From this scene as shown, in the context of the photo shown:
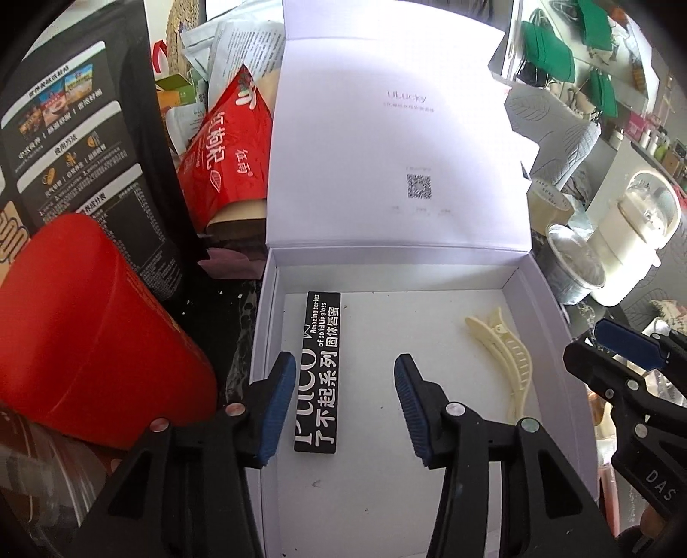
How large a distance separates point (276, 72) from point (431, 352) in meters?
0.300

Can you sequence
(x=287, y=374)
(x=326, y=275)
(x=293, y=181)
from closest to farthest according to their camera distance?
(x=287, y=374) < (x=293, y=181) < (x=326, y=275)

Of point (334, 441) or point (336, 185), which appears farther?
point (336, 185)

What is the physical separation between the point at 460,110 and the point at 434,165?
0.075 m

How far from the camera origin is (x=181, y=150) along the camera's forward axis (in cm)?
25.1

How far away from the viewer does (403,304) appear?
0.220 metres

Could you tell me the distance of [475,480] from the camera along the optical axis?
46mm

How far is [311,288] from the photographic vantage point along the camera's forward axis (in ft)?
0.706

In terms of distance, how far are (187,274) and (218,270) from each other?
0.030 metres

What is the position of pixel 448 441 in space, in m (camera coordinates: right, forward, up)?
(0.033, 0.066, -0.046)

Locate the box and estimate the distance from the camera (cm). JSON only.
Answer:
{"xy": [554, 318], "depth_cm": 15.9}

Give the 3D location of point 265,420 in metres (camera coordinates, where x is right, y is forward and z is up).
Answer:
(-0.024, 0.074, -0.042)

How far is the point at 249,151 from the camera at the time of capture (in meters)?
0.179

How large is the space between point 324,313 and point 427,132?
0.169m

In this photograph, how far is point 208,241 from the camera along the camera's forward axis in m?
0.205

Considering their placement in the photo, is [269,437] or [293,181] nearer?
[269,437]

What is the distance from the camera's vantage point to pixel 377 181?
0.181 meters

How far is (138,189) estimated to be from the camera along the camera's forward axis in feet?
0.417
